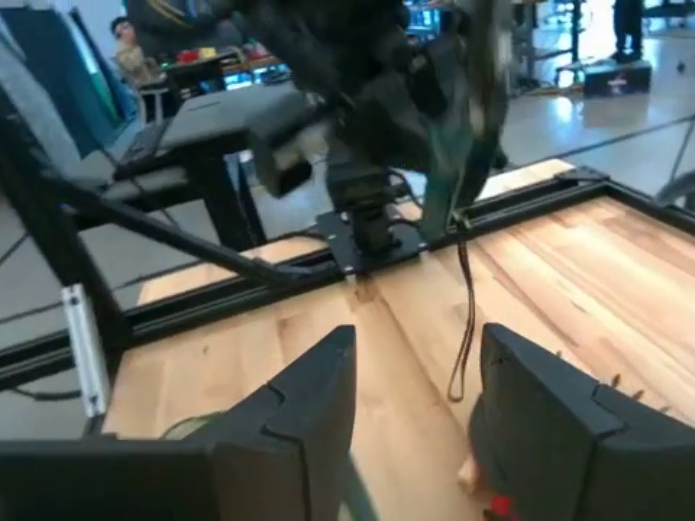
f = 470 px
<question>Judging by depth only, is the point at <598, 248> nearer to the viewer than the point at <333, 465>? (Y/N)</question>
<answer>N</answer>
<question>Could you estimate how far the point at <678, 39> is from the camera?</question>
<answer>480.3 cm</answer>
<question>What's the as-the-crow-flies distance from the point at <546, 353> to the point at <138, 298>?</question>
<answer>74.5 cm</answer>
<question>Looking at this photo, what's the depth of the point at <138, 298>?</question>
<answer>73.9 cm</answer>
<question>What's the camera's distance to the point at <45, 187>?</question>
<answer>51.7 cm</answer>
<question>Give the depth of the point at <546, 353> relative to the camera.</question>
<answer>8.6 cm</answer>
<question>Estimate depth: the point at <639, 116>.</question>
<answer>335.7 cm</answer>
